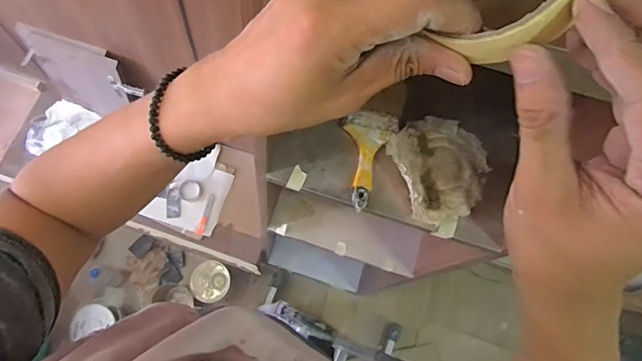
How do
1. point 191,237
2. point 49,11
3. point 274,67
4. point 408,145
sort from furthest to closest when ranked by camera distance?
point 191,237 > point 49,11 > point 408,145 > point 274,67

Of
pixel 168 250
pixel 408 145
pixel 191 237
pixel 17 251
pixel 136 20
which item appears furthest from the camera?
pixel 168 250

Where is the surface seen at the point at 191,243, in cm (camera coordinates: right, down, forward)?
(-47.9, 22.9, 160.5)

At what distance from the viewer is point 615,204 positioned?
20.2 centimetres

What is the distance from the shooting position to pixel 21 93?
64.53 inches

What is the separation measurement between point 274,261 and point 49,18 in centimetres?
128.0

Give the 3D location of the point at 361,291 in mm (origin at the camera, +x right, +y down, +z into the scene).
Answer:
(163, 475, 2001)

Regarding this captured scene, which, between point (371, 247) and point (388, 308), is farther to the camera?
point (388, 308)

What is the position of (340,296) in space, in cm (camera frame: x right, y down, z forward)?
(7.7, 50.9, 203.9)

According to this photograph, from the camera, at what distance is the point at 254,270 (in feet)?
5.31

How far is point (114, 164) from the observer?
296 mm

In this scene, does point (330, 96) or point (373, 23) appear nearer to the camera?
point (373, 23)

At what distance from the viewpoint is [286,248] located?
1.97m

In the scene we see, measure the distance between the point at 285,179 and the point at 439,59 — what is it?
1.850 feet

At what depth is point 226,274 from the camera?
1753 mm

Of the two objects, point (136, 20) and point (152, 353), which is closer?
point (152, 353)

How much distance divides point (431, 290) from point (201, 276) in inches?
38.55

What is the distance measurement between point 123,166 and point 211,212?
134.5 cm

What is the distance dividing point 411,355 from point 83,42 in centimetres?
174.5

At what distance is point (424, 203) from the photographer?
76.3 cm

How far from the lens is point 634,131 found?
0.627 ft

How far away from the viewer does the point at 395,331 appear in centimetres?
194.2

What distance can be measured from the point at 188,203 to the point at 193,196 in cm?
3.1
